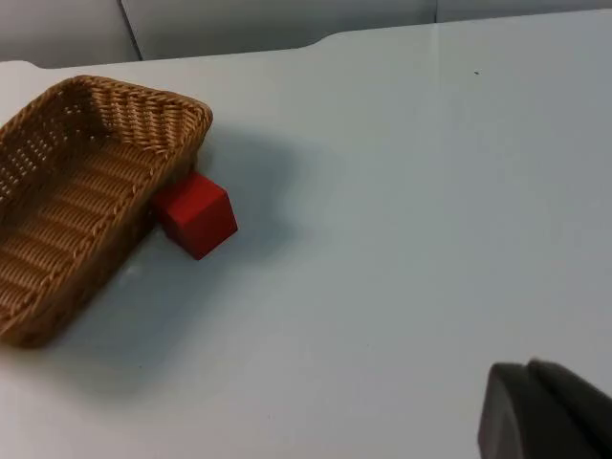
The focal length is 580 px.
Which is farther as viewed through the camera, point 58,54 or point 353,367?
point 58,54

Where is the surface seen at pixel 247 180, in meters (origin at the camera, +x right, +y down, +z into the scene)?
(-0.058, -0.066, 0.583)

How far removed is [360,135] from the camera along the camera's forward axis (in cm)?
61.1

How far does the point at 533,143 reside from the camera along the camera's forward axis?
1.866 ft

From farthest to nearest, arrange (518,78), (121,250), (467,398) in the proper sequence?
(518,78) > (121,250) > (467,398)

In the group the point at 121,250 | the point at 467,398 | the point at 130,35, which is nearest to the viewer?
the point at 467,398

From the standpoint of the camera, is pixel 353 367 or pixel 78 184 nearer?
pixel 353 367

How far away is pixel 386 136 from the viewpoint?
1.983 ft

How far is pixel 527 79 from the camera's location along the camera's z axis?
64.1cm

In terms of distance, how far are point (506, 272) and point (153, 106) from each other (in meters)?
0.370

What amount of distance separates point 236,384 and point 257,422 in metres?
0.035

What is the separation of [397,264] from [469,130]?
192mm

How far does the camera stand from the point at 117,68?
2.499 ft

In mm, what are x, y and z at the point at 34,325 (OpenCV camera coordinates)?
(-206, 61, 449)

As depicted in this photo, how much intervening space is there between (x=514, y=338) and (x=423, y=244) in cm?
11.2

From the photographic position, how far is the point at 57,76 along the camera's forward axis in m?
0.746

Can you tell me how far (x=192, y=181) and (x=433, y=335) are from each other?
24.2 centimetres

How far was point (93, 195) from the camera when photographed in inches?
22.79

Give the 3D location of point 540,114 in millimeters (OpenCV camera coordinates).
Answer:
(240, -134, 598)

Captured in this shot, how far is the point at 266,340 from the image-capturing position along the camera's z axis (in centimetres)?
45.3

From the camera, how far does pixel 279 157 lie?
0.602 m

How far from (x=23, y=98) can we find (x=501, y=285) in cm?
60.5

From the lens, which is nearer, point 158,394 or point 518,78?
point 158,394
